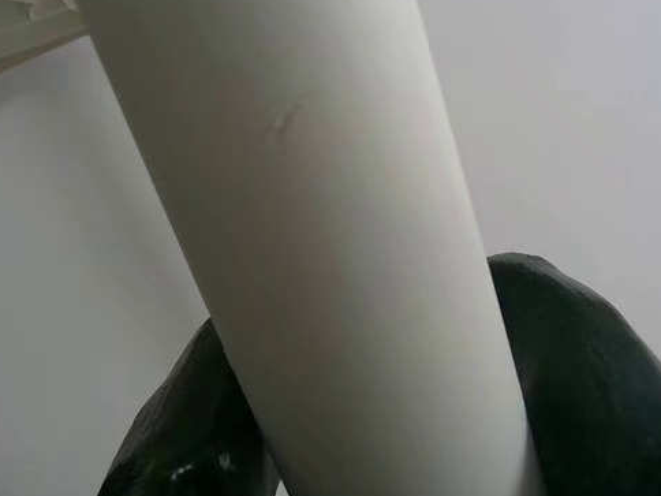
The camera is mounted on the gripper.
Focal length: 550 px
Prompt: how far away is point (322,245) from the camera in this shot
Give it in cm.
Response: 5.4

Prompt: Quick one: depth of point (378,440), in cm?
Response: 5.8

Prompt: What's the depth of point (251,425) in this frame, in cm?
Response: 6.6

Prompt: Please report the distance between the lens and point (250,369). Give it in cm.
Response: 6.3

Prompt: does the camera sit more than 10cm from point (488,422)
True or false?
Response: False.

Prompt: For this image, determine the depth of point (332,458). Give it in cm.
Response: 6.1

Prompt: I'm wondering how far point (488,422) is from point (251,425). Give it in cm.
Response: 2.7

